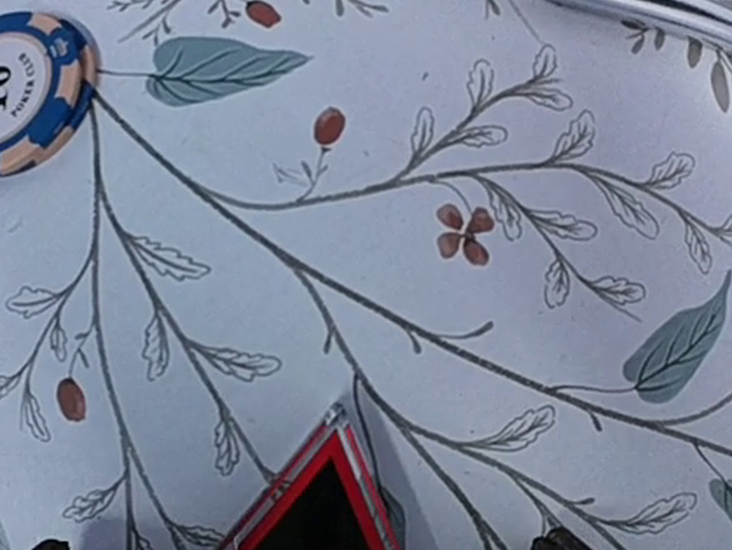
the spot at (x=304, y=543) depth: 9.4 centimeters
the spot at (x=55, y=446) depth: 9.7 centimeters
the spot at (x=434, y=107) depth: 11.6 centimeters
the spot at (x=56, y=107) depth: 10.3 centimeters
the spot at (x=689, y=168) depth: 11.8 centimeters
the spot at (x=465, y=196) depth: 11.2 centimeters
